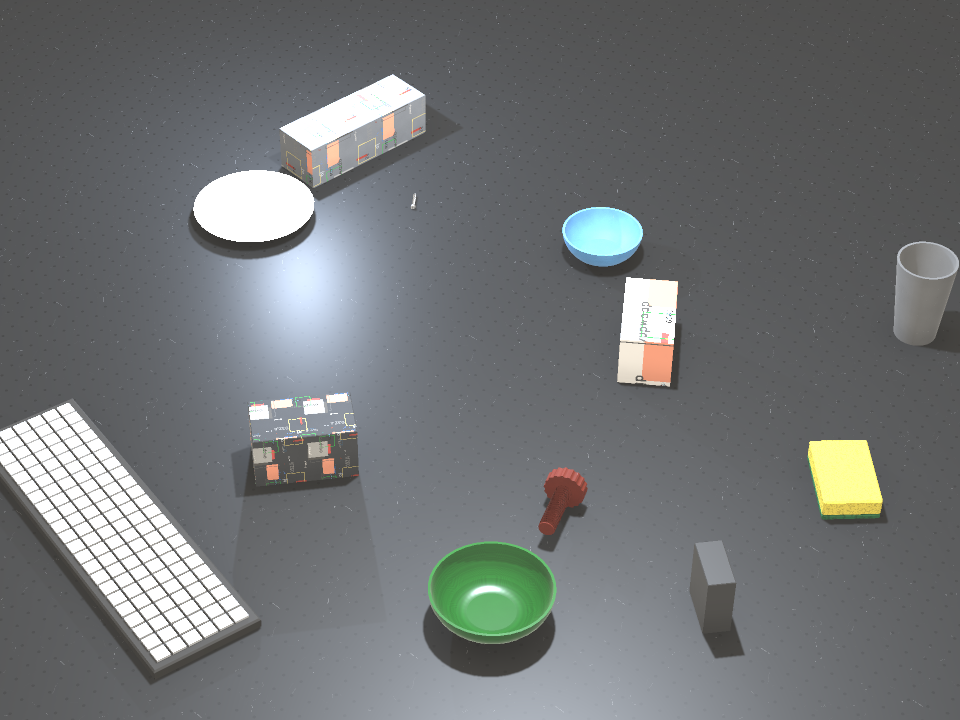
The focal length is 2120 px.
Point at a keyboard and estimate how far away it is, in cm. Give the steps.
Location: (120, 540)
Edge pixels: (72, 573), (161, 503)
Apparent size = sqrt((161 - 72)**2 + (573 - 503)**2) = 113 px
Actual size ~ 13.3 cm
Depth = focal length * actual size / apparent size = 2120 * 13.3 / 113 = 249.5 cm
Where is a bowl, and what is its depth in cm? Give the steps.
Location: (492, 592)
Edge pixels: (428, 593), (555, 593)
Apparent size = 555 - 428 = 127 px
Actual size ~ 13.7 cm
Depth = focal length * actual size / apparent size = 2120 * 13.7 / 127 = 228.7 cm
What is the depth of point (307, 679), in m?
2.218
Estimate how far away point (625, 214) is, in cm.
277.6
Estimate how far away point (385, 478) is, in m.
2.448
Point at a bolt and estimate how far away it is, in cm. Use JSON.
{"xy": [561, 496], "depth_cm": 238.1}
